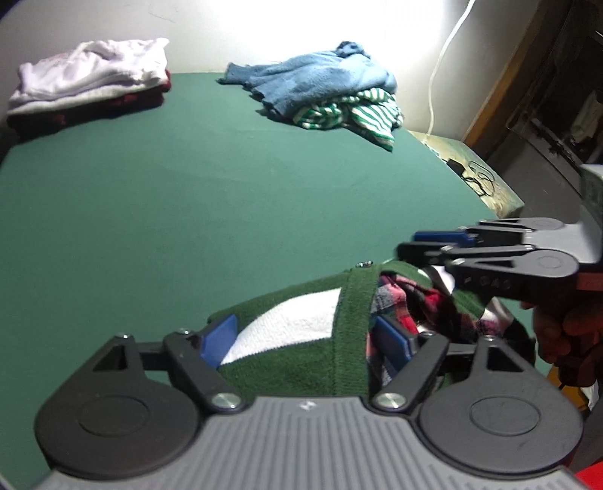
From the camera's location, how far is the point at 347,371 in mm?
120

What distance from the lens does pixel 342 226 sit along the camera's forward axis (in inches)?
10.88

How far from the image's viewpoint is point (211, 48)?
1.451 ft

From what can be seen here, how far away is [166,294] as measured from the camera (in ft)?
0.566

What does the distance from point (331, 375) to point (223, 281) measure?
11.1 cm

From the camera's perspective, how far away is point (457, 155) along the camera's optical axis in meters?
0.969

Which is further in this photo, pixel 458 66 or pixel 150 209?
pixel 458 66

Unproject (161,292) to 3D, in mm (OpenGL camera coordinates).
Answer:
(-101, -26, -172)

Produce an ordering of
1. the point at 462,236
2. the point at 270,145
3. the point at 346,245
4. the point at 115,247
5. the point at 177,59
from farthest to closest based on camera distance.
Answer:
1. the point at 177,59
2. the point at 270,145
3. the point at 346,245
4. the point at 462,236
5. the point at 115,247

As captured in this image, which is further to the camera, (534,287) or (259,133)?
(259,133)

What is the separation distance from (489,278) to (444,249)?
47 millimetres

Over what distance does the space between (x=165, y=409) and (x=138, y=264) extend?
0.159 m

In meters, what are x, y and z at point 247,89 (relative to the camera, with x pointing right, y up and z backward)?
(-0.119, 0.311, -0.459)

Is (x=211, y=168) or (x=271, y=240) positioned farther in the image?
(x=211, y=168)

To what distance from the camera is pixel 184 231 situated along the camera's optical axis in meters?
0.211

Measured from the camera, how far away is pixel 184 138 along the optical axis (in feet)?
0.963

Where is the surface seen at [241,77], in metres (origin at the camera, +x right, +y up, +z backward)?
(-0.133, 0.340, -0.454)

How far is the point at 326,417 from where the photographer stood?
0.053m

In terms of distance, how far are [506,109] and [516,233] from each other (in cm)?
147.1

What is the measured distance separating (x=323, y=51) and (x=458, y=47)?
59.0 cm

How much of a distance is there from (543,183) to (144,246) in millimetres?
2567

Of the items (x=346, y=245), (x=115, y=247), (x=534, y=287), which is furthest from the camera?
(x=346, y=245)

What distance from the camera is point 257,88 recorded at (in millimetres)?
433
